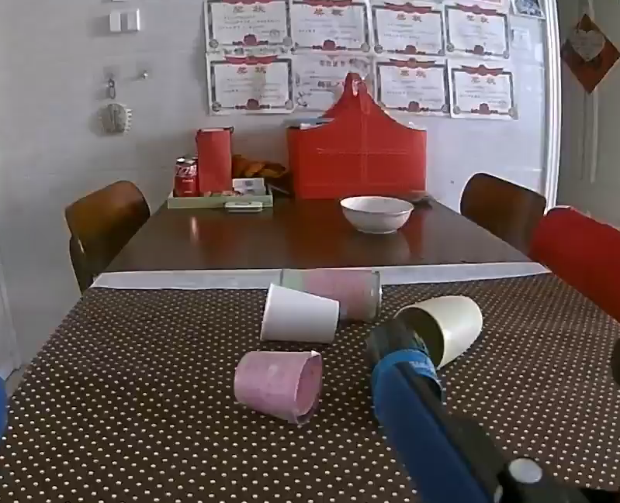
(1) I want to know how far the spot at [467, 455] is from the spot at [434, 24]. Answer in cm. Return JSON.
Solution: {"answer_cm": 170.5}
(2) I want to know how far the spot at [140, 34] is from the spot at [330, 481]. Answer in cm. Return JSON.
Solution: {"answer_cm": 148.3}
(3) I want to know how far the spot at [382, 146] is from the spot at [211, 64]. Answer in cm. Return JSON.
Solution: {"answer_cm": 61.5}
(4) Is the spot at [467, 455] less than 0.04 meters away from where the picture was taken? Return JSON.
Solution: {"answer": false}
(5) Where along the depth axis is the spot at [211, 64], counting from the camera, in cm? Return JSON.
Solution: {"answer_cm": 145.9}
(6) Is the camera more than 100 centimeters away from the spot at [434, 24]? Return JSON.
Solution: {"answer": true}
